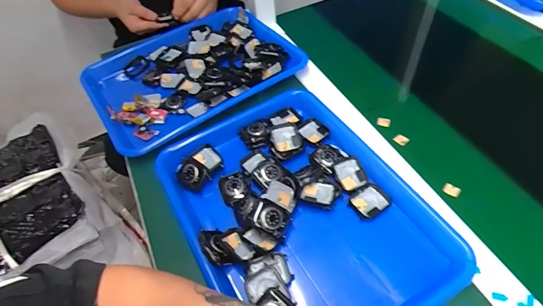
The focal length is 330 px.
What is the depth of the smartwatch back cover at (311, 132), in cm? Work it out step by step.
Endpoints: (305, 120), (321, 141)
Physical size ≈ 3.8 cm
Size in the image = √((321 − 305)² + (141 − 120)²) = 26 px
Depth = focal length × physical size ÷ size in the image = 330 × 3.8 ÷ 26 = 48.2 cm
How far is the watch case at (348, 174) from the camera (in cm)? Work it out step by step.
Endpoints: (342, 160), (357, 188)
Physical size ≈ 4.2 cm
Size in the image = √((357 − 342)² + (188 − 160)²) = 32 px
Depth = focal length × physical size ÷ size in the image = 330 × 4.2 ÷ 32 = 43.3 cm
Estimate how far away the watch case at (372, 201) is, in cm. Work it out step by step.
Endpoints: (358, 189), (380, 213)
Physical size ≈ 4.0 cm
Size in the image = √((380 − 358)² + (213 − 189)²) = 33 px
Depth = focal length × physical size ÷ size in the image = 330 × 4.0 ÷ 33 = 40.0 cm
